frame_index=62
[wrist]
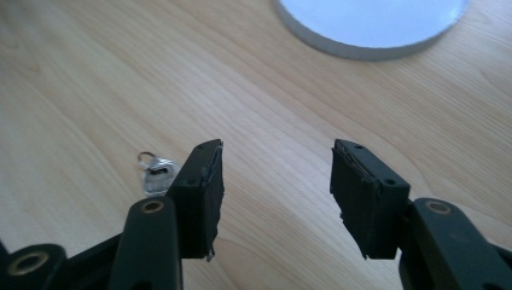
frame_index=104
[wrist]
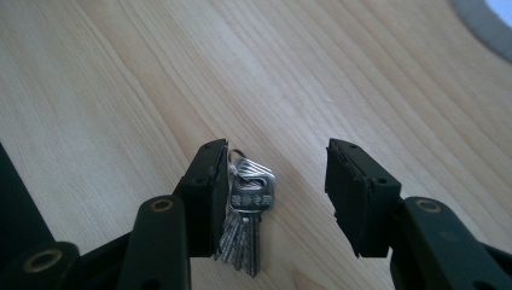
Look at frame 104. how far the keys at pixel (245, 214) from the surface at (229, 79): The keys at pixel (245, 214) and the surface at (229, 79) sit about 0.080 m from each other.
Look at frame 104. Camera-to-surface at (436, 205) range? The surface at (436, 205) appears at a camera distance of 0.067 m.
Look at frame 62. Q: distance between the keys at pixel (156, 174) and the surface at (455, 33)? The vector from the keys at pixel (156, 174) to the surface at (455, 33) has a length of 0.271 m.
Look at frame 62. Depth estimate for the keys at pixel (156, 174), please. The range from the camera to the keys at pixel (156, 174) is 0.192 m.
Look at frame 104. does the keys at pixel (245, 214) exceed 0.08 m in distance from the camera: Yes
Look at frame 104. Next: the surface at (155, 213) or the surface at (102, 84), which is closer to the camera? Looking at the surface at (155, 213) and the surface at (102, 84), the camera sits closer to the surface at (155, 213).
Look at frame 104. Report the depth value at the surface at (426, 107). The surface at (426, 107) is at a depth of 0.150 m.
